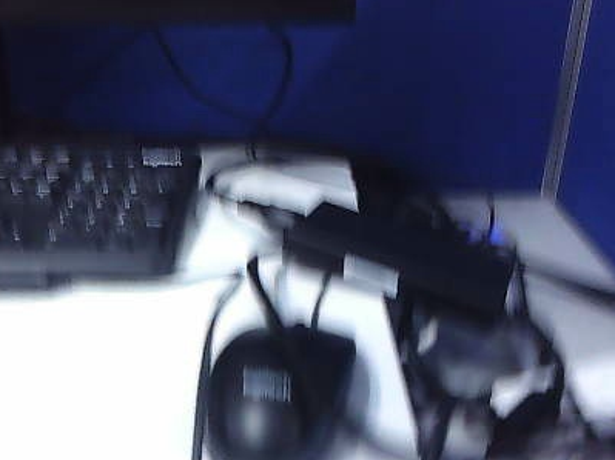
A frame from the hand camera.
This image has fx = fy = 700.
From this vantage point, how far off is the point at (383, 380)? -> 336 mm.
From this vantage point, how far off is the point at (225, 19)? -> 464 mm.
From this vantage point, how far off is the point at (179, 62)? -> 627 mm.
From this vantage point, how far off is the point at (6, 353)? -> 352 mm.
From this vantage point, how far off is the point at (142, 242)? -> 423 mm.
From this vantage point, how far off is the point at (396, 240)? -> 422 mm.
